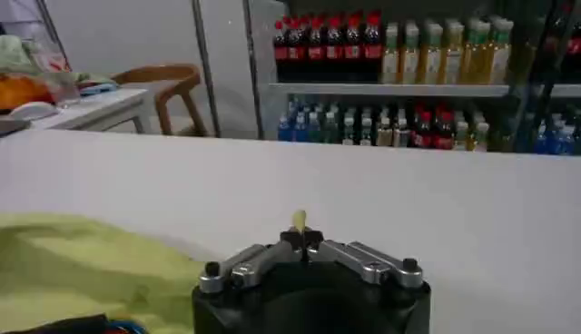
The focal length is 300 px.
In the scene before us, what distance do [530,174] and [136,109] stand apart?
1107 millimetres

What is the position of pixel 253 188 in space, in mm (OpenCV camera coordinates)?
(-58, 22, 431)

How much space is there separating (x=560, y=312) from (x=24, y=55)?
1317 mm

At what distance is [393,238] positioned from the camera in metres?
0.324

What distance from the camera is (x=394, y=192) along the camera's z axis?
0.398m

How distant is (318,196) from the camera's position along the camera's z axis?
1.316 feet

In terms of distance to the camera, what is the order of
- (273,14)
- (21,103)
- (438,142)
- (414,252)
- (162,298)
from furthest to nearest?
1. (273,14)
2. (438,142)
3. (21,103)
4. (414,252)
5. (162,298)

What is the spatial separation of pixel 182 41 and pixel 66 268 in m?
1.931

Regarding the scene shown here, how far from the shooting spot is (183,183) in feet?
1.492

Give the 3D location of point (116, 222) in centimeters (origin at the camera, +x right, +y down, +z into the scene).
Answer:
(-22.6, 6.4, 37.9)

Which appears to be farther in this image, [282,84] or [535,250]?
[282,84]

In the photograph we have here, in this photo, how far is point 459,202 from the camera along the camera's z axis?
0.370 metres

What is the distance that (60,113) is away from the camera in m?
0.872

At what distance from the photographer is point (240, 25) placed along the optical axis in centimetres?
175.0

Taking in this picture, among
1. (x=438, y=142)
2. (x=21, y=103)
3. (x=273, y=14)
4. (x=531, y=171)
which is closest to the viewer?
(x=531, y=171)

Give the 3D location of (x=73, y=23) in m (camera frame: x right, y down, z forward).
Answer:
(-1.549, -1.051, 2.091)

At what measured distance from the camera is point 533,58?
898 millimetres

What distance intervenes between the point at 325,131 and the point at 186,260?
1061 millimetres

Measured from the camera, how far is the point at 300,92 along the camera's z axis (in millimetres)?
1246

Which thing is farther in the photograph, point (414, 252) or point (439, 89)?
point (439, 89)

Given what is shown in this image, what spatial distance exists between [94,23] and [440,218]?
2530 millimetres

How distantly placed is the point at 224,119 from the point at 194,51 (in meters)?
0.470

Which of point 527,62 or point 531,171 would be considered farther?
point 527,62
